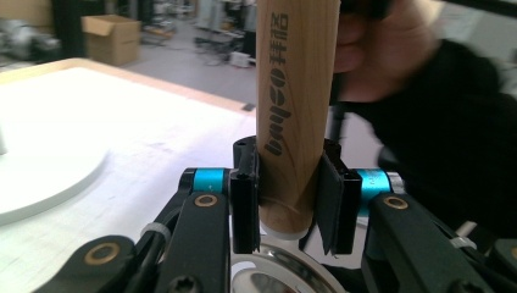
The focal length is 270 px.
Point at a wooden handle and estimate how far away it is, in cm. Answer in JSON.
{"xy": [296, 23], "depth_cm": 7.3}
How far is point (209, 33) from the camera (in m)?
3.826
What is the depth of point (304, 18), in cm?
7.2
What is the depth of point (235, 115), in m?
0.525
